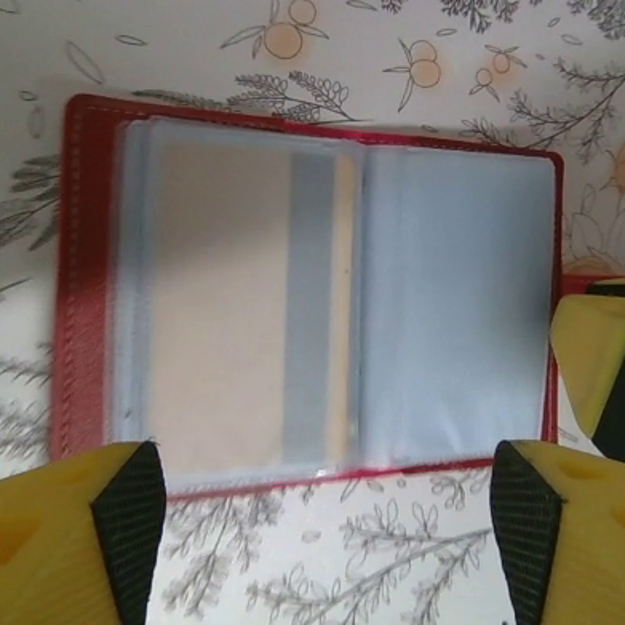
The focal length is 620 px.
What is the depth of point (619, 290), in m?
0.191
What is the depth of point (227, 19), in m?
0.174
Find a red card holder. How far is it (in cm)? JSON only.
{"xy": [95, 120], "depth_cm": 15.5}
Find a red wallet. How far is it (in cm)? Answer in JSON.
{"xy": [298, 301], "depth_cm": 17.0}
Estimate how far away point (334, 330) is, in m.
0.174
